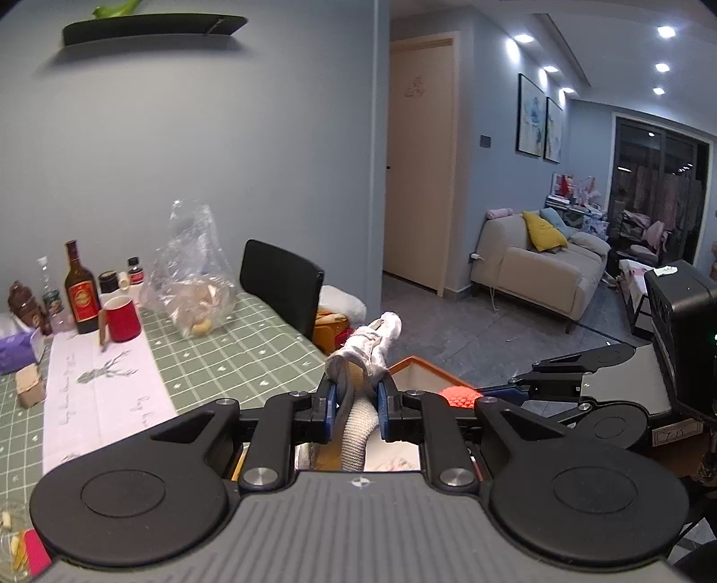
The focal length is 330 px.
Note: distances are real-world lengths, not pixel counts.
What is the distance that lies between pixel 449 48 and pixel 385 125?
130.5 centimetres

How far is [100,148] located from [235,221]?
552mm

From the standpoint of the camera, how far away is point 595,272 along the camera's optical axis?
92.56 inches

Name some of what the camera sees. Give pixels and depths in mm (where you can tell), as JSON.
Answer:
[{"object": "pale cloth pouch", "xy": [365, 354], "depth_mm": 138}, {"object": "ball", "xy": [460, 397]}]

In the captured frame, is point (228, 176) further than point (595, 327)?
No

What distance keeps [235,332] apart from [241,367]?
5.49 inches

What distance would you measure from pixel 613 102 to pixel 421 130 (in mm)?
3452

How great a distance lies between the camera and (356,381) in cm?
13.7

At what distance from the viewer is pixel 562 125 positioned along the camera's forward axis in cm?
340.7

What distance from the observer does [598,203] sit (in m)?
3.767

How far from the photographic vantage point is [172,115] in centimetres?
79.7

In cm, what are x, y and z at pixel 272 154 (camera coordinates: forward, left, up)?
(110.4, 31.9, 52.5)

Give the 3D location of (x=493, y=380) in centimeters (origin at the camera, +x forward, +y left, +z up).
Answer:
(171.7, -73.7, -44.6)

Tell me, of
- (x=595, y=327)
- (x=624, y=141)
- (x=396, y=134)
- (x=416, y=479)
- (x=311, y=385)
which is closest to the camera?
(x=416, y=479)

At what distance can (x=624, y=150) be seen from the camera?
3319mm

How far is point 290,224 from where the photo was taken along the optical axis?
1.266 metres

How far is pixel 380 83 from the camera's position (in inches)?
51.97

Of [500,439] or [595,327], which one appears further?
[595,327]
